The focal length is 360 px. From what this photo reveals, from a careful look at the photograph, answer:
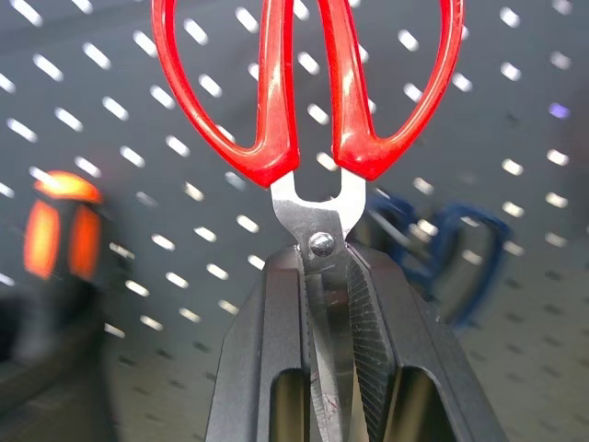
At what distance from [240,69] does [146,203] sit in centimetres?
8.1

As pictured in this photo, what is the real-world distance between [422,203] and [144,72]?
0.148 metres

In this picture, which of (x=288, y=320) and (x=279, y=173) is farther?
(x=279, y=173)

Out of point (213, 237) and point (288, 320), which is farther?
point (213, 237)

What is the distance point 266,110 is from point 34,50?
0.471ft

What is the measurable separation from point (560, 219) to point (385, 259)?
0.156 meters

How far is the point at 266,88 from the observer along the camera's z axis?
0.089 metres

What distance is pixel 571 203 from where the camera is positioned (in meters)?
0.184

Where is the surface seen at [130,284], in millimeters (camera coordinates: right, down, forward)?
(-90, 34, 198)

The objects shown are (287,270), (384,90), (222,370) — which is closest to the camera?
(222,370)

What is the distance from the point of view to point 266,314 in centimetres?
6.8

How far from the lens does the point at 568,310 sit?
0.206 metres

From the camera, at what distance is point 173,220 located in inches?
7.37

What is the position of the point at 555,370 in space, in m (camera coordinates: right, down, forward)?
(0.162, 0.092, 0.222)

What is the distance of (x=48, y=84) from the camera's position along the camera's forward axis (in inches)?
6.62

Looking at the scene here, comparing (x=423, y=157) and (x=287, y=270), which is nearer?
(x=287, y=270)

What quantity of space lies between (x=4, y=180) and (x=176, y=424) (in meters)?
0.179

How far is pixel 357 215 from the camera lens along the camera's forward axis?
95 millimetres

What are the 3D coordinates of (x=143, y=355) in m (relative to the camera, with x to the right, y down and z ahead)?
(-0.091, 0.080, 0.216)

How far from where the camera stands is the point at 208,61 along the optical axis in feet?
0.540

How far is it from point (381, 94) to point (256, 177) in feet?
0.332

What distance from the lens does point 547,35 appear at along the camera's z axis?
0.522 feet

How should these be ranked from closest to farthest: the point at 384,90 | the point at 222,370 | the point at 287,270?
1. the point at 222,370
2. the point at 287,270
3. the point at 384,90
